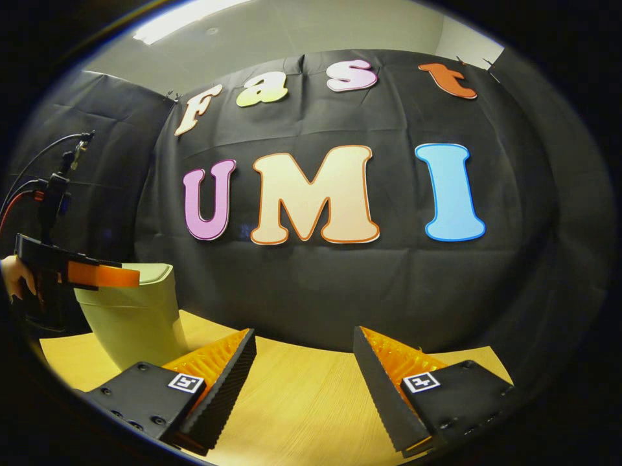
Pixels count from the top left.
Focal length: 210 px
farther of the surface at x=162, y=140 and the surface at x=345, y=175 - the surface at x=162, y=140
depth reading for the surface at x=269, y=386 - 31.5cm
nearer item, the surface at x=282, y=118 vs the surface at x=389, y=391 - the surface at x=389, y=391
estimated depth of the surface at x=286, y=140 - 59.6cm
